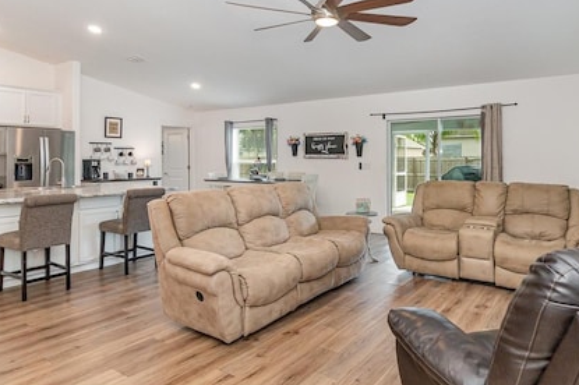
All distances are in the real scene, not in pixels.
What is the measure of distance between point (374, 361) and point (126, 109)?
7.50 meters

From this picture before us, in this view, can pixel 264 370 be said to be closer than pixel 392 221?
Yes

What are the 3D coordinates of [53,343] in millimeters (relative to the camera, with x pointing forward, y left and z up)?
(3073, 1583, -1023)

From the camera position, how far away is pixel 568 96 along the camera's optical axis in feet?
15.7

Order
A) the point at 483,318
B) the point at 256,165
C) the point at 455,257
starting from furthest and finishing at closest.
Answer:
the point at 256,165 > the point at 455,257 > the point at 483,318

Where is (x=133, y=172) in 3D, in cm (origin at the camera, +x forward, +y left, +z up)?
(852, 310, 46)

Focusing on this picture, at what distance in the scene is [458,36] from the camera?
422 cm

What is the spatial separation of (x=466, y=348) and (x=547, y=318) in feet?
1.77

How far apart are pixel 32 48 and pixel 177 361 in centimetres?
608

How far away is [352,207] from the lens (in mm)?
7285

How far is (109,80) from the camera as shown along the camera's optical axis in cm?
787

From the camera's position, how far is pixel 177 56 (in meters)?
6.14

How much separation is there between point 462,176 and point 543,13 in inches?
116

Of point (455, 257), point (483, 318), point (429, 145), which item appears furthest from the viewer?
point (429, 145)

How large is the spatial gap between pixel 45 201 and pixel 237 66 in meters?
3.38

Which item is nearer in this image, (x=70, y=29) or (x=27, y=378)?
(x=27, y=378)

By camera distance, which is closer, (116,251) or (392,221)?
(392,221)

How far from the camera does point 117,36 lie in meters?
5.70

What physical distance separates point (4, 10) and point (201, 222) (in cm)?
436

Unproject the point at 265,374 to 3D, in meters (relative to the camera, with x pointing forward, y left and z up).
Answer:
(2.50, 0.12, -1.09)

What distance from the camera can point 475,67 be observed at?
4.96 m

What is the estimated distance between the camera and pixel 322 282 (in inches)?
142

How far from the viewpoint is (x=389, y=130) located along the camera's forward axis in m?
6.65
